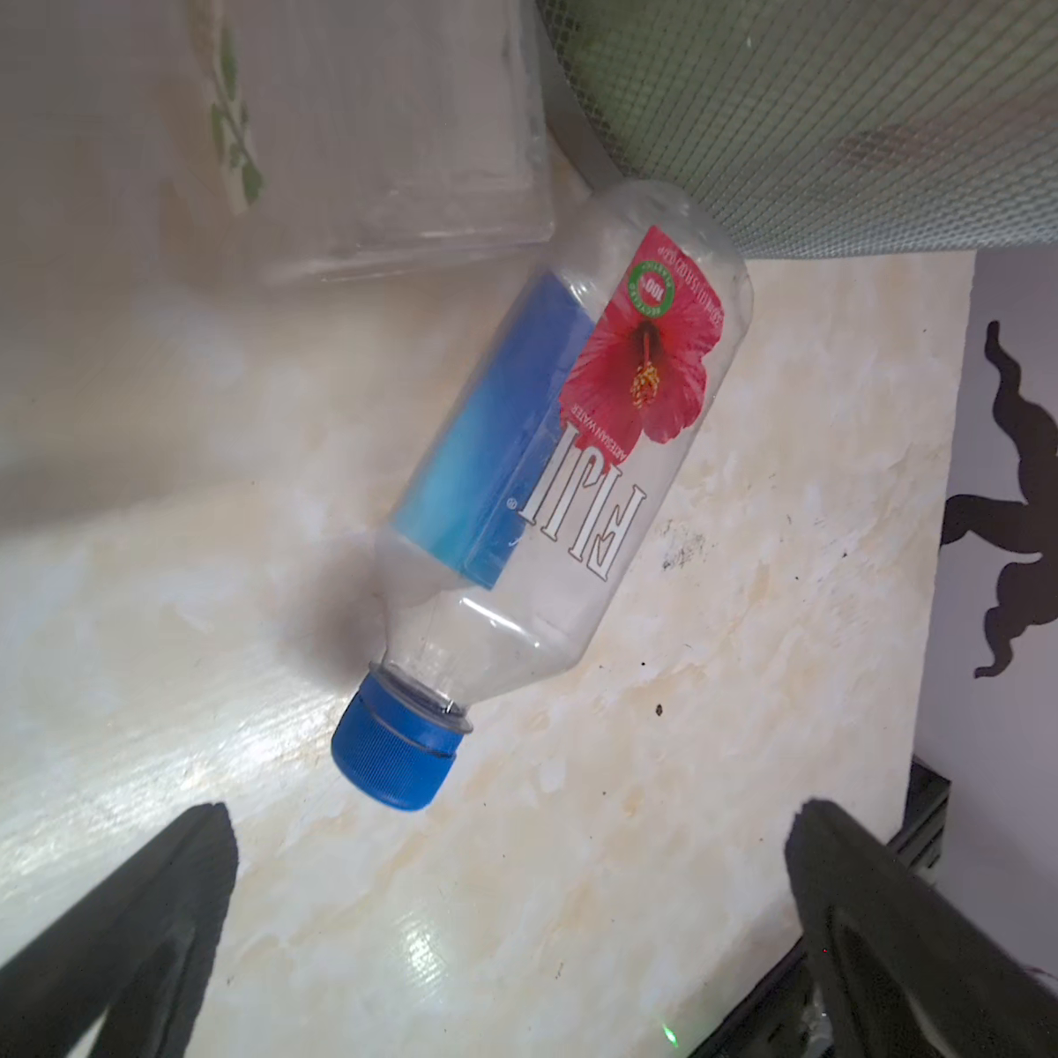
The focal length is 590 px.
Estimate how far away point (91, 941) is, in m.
0.065
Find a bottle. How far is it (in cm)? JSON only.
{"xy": [511, 534], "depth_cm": 13.3}
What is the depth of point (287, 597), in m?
0.161
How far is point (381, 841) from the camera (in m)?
0.193
